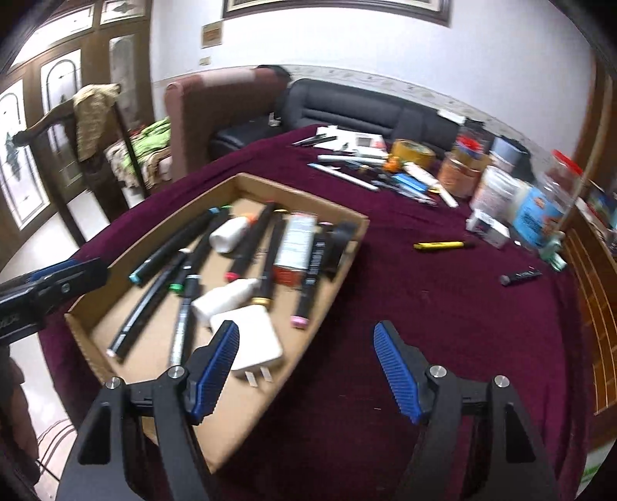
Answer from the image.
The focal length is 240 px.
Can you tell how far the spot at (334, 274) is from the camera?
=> approx. 25.1 centimetres
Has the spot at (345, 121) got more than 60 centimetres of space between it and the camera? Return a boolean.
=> true
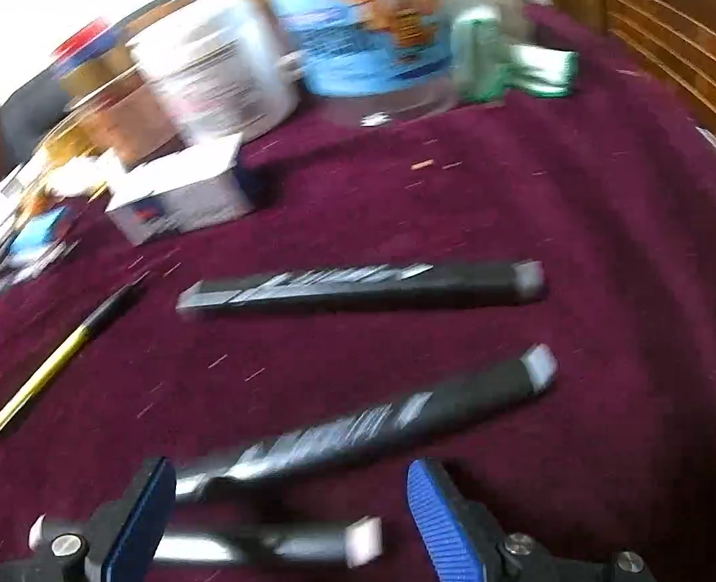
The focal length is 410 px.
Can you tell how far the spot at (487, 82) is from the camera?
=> approx. 22.3 centimetres
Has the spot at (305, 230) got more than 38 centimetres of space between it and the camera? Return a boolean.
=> false
